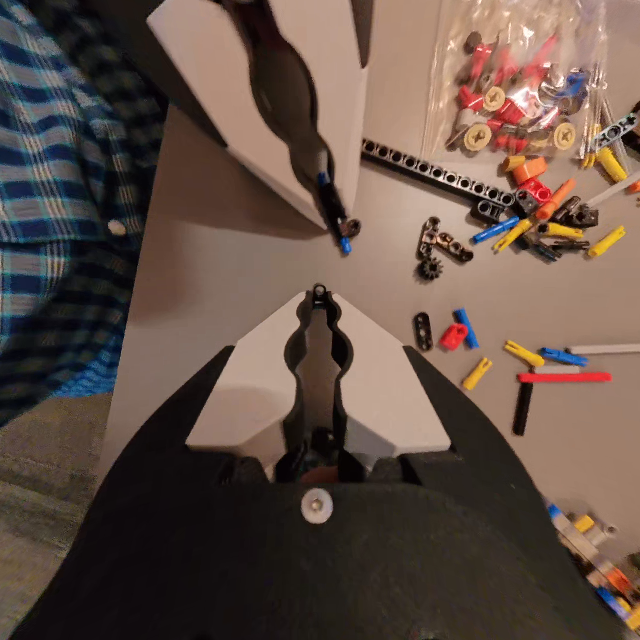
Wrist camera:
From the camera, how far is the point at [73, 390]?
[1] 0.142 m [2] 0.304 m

2

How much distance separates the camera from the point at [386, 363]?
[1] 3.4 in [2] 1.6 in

1

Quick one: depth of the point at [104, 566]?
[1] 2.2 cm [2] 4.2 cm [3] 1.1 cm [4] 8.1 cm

2

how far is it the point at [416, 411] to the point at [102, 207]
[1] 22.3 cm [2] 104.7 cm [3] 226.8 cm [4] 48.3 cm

1

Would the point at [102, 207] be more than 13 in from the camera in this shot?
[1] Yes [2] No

2

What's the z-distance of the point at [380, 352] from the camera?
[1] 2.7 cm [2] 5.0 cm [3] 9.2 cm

3

